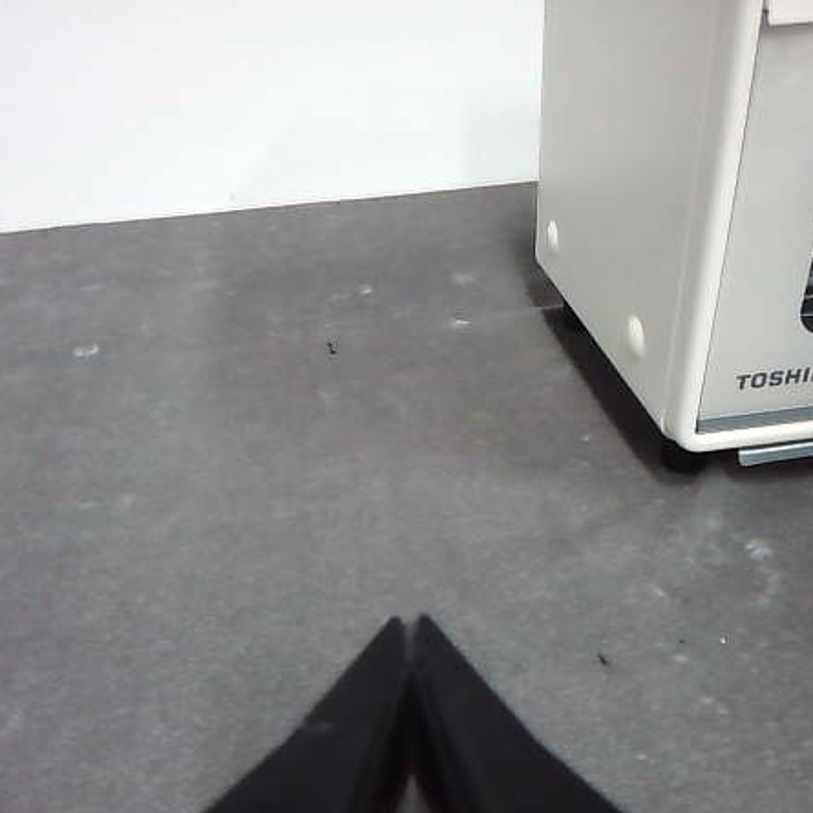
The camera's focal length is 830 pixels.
| the oven seen at (691, 220) horizontal offset from tool tip (inches; positive means right) | +3.7 |
| the oven seen at (691, 220) ahead of fingertips along the tool axis (inches) | 7.3 |
